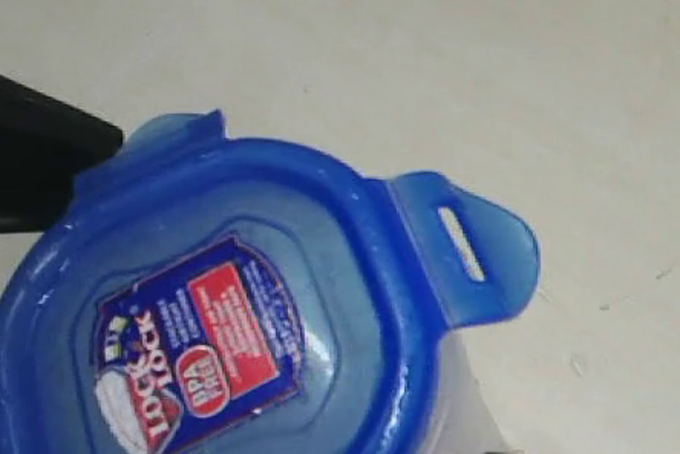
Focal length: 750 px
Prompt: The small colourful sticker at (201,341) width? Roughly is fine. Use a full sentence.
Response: The width across the small colourful sticker at (201,341) works out to 4 cm.

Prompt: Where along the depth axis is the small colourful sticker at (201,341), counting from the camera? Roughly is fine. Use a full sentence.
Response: The estimated depth of the small colourful sticker at (201,341) from the camera is 13 cm.

